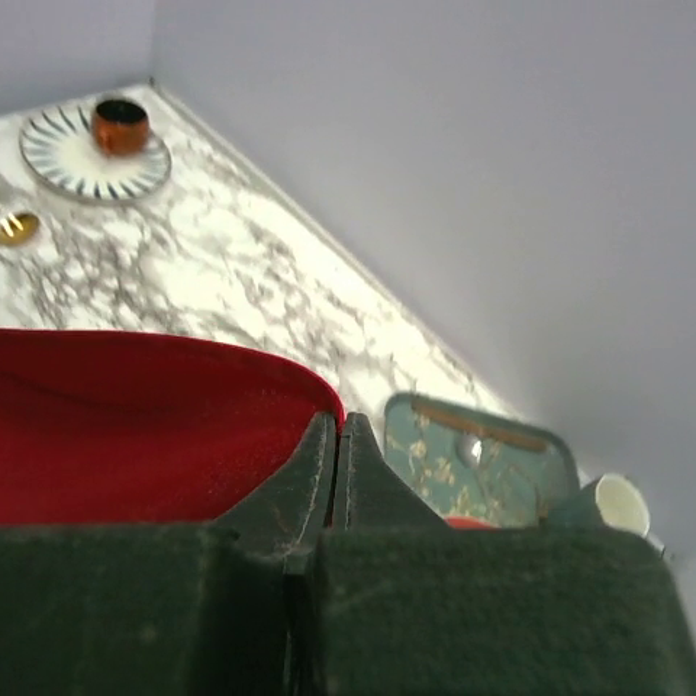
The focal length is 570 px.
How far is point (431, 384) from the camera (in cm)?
83.6
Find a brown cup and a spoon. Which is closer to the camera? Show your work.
Brown cup: pixel (116, 131), depth ≈ 79.8 cm
Spoon: pixel (21, 231), depth ≈ 70.1 cm
Comparison: 70.1 < 79.8
Closer: spoon
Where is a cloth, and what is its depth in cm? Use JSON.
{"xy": [87, 421], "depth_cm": 19.9}
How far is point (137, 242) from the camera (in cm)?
78.2
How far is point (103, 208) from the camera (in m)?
0.80
